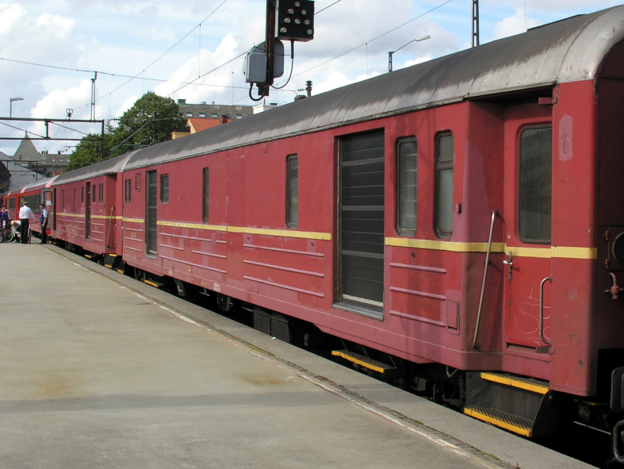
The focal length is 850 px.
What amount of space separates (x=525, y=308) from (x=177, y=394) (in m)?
3.20

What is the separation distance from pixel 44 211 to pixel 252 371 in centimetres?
3428

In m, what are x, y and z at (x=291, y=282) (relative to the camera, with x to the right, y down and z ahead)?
(-0.24, 0.57, 10.12)

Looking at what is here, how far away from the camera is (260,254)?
11267 mm

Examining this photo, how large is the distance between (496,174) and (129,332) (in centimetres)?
635

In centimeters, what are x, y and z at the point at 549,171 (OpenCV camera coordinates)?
(165, -44, 585)

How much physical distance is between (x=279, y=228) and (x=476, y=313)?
4605mm

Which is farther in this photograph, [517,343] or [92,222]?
[92,222]

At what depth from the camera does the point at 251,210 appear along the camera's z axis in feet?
38.0

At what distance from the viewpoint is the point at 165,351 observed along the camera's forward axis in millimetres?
9691

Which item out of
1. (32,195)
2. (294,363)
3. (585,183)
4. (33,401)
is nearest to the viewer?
(585,183)

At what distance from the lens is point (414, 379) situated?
7.99 metres

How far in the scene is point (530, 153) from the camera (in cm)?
602

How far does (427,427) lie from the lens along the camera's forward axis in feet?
20.7

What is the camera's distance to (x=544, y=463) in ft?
17.2

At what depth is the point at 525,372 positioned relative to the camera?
5.94 m

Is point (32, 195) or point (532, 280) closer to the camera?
point (532, 280)

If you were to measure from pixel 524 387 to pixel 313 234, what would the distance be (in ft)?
13.0

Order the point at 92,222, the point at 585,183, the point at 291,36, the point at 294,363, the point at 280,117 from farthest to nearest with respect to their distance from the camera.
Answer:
the point at 92,222 → the point at 291,36 → the point at 280,117 → the point at 294,363 → the point at 585,183

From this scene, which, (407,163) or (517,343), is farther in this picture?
(407,163)

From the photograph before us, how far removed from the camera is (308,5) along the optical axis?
14.2 metres

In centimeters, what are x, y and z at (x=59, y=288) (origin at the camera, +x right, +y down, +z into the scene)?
(-486, 104, 1672)

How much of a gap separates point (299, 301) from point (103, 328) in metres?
3.11
